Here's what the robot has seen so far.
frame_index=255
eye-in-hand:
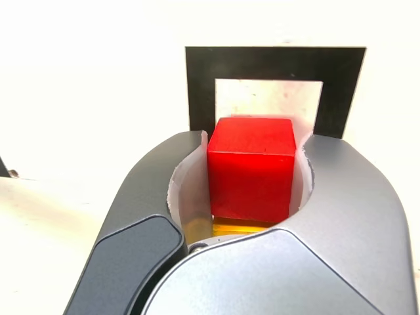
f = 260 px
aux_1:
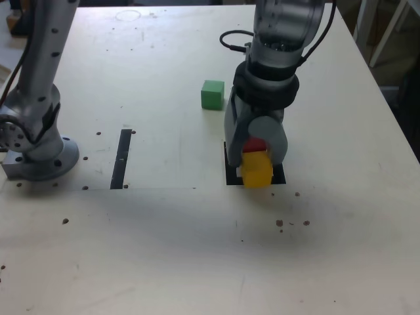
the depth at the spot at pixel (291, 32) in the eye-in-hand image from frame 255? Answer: 0.135 m
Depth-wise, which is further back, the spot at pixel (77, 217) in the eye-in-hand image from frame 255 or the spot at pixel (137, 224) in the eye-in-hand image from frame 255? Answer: The spot at pixel (77, 217) in the eye-in-hand image from frame 255
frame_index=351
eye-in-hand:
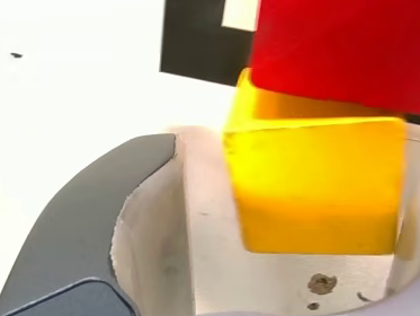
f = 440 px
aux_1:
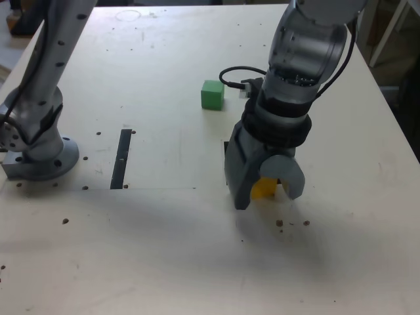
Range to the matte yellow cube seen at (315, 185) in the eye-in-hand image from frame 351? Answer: 0.108 m
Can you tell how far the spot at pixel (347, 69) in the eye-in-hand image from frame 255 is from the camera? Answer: 0.139 m
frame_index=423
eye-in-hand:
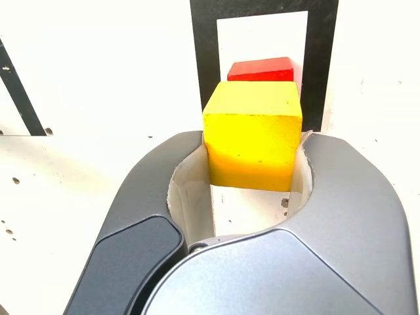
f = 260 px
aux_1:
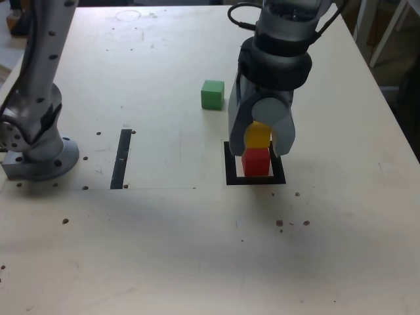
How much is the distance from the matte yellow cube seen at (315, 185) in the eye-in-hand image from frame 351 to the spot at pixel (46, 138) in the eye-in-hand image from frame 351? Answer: 0.109 m
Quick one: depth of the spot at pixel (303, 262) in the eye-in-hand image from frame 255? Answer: 0.055 m
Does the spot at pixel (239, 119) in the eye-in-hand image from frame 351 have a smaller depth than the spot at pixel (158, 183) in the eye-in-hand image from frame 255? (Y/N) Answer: N
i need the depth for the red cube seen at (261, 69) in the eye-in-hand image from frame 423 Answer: 0.164 m
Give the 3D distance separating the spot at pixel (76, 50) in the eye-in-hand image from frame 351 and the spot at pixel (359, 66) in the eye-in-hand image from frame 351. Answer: 0.095 m
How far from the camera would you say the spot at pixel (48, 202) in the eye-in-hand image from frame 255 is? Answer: 0.239 m
